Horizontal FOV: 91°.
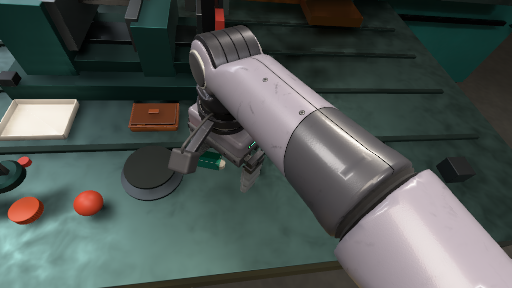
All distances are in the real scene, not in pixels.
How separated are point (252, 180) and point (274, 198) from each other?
27.8 cm

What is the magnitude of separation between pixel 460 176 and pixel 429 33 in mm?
1663

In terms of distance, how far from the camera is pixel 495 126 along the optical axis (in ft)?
7.046

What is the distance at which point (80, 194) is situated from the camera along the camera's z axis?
54.5cm

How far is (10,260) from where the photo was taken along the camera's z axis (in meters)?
0.503

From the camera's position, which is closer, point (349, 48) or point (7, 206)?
point (7, 206)

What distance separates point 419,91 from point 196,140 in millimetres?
985

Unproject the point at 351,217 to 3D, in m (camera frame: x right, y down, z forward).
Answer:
(0.051, 0.039, 0.136)

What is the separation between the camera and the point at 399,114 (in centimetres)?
89.4

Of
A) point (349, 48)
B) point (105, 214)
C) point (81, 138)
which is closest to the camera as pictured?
point (105, 214)

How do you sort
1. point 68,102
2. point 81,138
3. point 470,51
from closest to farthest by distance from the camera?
point 81,138 → point 68,102 → point 470,51

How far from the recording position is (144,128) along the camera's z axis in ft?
2.316

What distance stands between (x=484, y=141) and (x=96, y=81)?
125.7 cm

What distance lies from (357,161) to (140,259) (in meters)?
0.545

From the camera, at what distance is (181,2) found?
1159mm

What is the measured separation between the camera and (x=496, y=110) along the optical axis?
89.67 inches

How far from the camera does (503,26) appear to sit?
1926 mm

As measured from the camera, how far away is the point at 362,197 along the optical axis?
0.437ft

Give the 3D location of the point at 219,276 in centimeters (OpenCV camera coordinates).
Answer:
(-8.0, 29.0, 55.5)

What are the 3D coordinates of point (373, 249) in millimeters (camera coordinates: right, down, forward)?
(55, 50, 119)

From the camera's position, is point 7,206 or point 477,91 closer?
point 7,206

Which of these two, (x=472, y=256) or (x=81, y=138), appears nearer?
(x=472, y=256)

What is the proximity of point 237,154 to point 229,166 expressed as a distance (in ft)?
1.219
